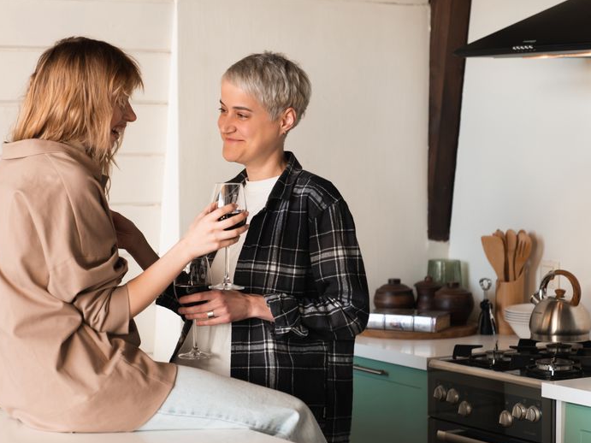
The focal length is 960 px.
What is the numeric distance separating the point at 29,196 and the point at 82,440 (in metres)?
0.44

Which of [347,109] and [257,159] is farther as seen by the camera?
[347,109]

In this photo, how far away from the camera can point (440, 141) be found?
3888 mm

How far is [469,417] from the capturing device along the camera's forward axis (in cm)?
292

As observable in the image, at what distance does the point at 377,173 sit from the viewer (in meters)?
3.81

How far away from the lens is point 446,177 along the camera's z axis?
3.91 metres

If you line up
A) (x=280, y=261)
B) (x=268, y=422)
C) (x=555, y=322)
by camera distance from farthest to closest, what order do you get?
1. (x=555, y=322)
2. (x=280, y=261)
3. (x=268, y=422)

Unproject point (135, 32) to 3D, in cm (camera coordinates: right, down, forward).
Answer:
(-54, -64, 324)

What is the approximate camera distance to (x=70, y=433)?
5.64 ft

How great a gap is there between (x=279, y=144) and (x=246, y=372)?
0.55 meters

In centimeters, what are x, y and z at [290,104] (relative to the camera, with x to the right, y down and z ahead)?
(-1, -28, 228)

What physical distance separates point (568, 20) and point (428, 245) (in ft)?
4.37

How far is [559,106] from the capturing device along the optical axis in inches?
139

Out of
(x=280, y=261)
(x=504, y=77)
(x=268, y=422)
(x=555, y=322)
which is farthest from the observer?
(x=504, y=77)

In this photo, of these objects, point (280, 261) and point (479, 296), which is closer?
point (280, 261)

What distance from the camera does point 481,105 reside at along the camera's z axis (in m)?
3.81

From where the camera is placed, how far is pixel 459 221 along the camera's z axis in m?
3.93

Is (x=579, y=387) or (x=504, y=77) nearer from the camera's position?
(x=579, y=387)

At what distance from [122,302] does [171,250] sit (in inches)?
5.0

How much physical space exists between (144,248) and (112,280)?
431 millimetres

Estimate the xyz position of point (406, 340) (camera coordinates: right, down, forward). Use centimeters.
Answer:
(40, 43, 345)

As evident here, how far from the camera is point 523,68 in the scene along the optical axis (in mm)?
3647

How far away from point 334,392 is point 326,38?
1733mm
